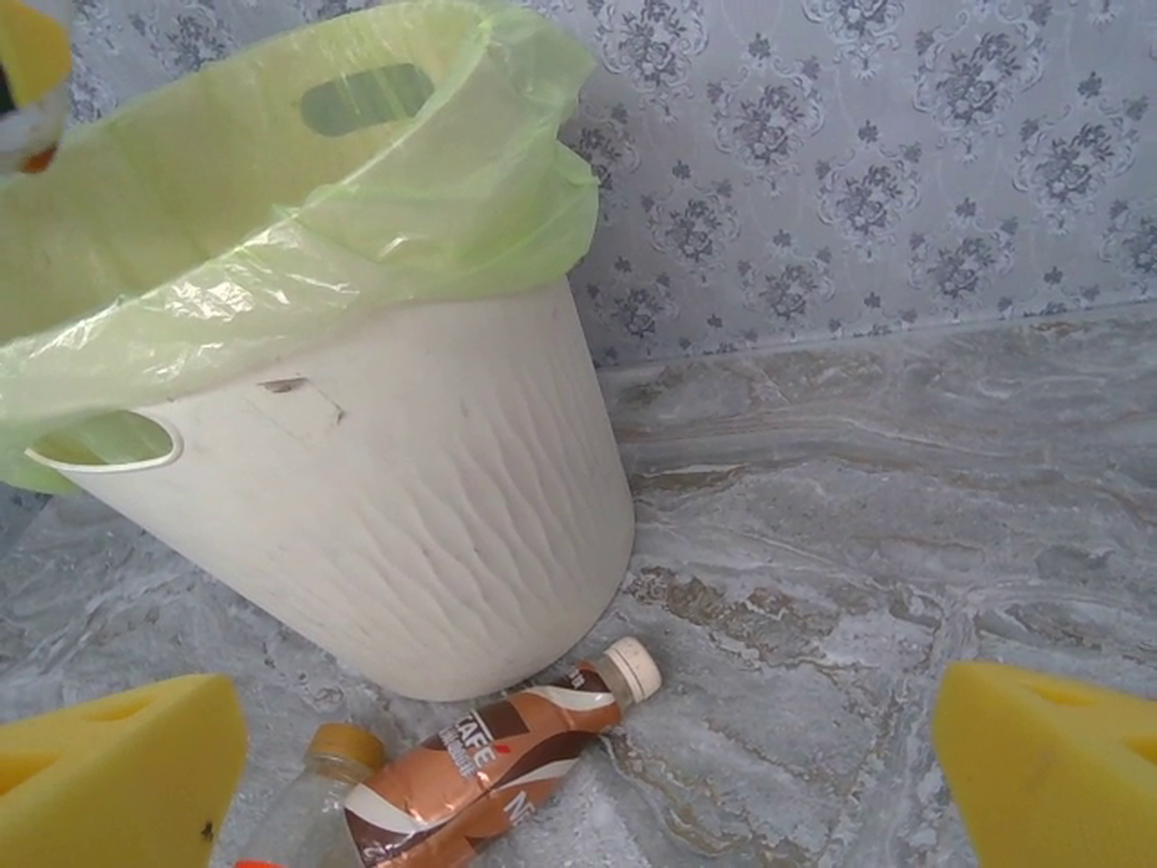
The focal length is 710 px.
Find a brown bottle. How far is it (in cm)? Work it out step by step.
Pixel: (476, 778)
Edges: (475, 711), (536, 805)
Size in the image = sqrt((536 - 475)**2 + (805 - 711)**2) = 112 px
Physical size ~ 5.2 cm
Distance = focal length * physical size / size in the image = 710 * 5.2 / 112 = 33.0 cm
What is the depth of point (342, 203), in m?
0.203
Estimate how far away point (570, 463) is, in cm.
34.7
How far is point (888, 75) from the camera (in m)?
0.403
